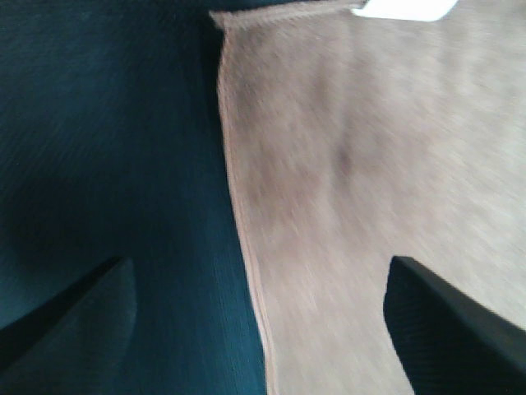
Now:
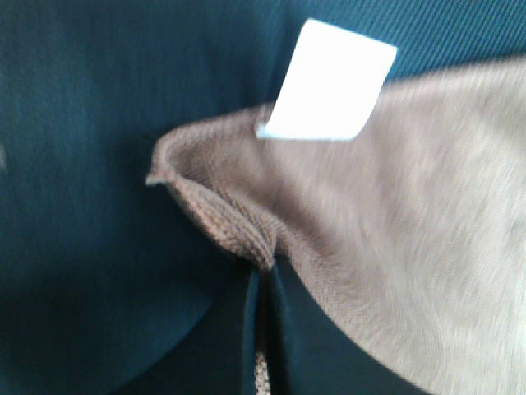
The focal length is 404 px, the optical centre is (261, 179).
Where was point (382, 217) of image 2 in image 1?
[454, 90]
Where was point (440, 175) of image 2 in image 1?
[508, 58]
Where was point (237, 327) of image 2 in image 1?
on the gripper
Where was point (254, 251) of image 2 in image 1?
moved
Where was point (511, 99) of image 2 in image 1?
out of view
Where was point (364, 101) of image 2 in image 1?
out of view
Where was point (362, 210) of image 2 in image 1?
[439, 81]
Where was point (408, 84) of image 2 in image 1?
out of view
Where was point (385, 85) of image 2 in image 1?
out of view
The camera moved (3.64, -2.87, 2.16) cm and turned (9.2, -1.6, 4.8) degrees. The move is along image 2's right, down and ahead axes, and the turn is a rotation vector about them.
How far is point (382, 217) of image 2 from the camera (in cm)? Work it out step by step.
Match in image 1: (454, 90)
Lens distortion: small
Without the rotation = (454, 90) rotated by (-9.2, 1.6, -4.8) degrees = (458, 139)
Shift in y = 139 - 217 = -78 px
Pixels from centre = 139 - 179 = -40 px
Depth = (focal length * move down - pixels from centre * move ahead) / shift = (404 * (-2.87) - (-40) * 2.16) / (-78) = (-1159.48 - (-86.4)) / (-78) = -1073.08 / (-78) = 13.8 cm
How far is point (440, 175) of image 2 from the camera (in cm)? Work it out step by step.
Match in image 1: (508, 58)
Lens distortion: small
Without the rotation = (508, 58) rotated by (-9.2, 1.6, -4.8) degrees = (506, 105)
Shift in y = 105 - 175 = -70 px
Pixels from centre = 105 - 179 = -74 px
Depth = (focal length * move down - pixels from centre * move ahead) / shift = (404 * (-2.87) - (-74) * 2.16) / (-70) = (-1159.48 - (-159.84)) / (-70) = -999.64 / (-70) = 14.3 cm
